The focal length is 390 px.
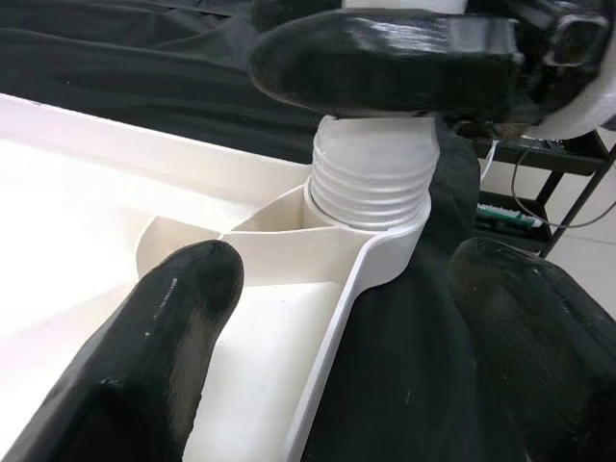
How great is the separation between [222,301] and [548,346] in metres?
0.06

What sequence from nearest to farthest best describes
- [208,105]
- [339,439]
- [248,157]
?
[339,439]
[248,157]
[208,105]

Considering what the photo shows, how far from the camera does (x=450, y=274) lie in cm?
10.1

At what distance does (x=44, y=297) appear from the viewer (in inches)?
6.52

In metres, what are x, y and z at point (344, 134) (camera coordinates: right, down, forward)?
(0.012, -0.035, 0.142)

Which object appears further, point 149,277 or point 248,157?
point 248,157

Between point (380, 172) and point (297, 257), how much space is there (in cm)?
4.9

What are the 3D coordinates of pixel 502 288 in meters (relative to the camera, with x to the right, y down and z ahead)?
(0.038, 0.011, 0.077)

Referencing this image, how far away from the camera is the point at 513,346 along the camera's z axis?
2.85 inches

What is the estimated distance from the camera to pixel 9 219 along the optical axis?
198mm

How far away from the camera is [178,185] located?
218 millimetres

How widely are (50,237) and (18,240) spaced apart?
14mm

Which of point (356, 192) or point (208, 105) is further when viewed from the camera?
point (208, 105)

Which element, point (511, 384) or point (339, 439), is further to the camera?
point (339, 439)

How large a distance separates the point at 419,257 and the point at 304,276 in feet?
0.22

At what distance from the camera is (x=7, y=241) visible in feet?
0.61

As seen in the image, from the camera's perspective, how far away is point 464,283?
9.4 cm

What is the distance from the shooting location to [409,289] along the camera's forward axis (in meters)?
0.18

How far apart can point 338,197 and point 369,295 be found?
5.1 cm

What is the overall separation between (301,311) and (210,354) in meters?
0.08

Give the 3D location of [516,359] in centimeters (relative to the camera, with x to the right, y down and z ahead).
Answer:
(3.8, 2.4, 7.1)

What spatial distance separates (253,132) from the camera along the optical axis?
10.89 inches

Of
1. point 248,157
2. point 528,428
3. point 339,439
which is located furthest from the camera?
point 248,157
